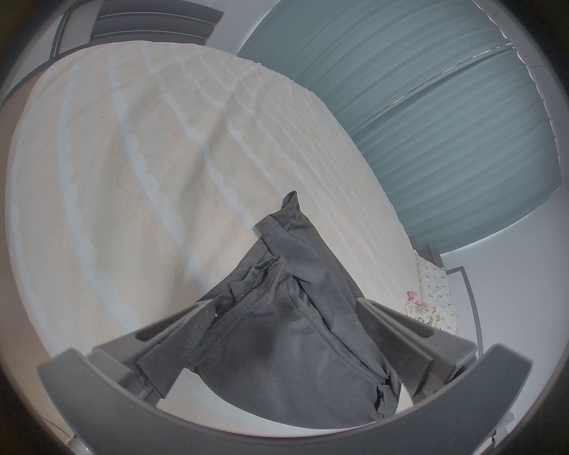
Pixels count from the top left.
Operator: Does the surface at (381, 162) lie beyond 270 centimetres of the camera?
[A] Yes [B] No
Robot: [B]
